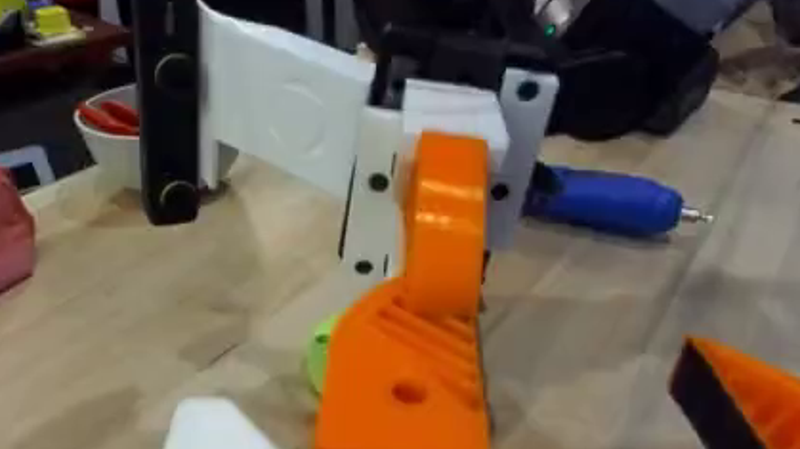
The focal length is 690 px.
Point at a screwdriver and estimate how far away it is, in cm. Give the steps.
Pixel: (617, 203)
Edge pixels: (614, 233), (626, 173)
Span in the image = √((626 - 614)² + (233 - 173)²) = 61 px
Real span ≈ 4.8 cm
Distance from the camera = focal length · real span / span in the image = 690 · 4.8 / 61 = 54.3 cm
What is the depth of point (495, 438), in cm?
39.5
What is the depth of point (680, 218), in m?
0.555
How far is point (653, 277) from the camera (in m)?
0.526
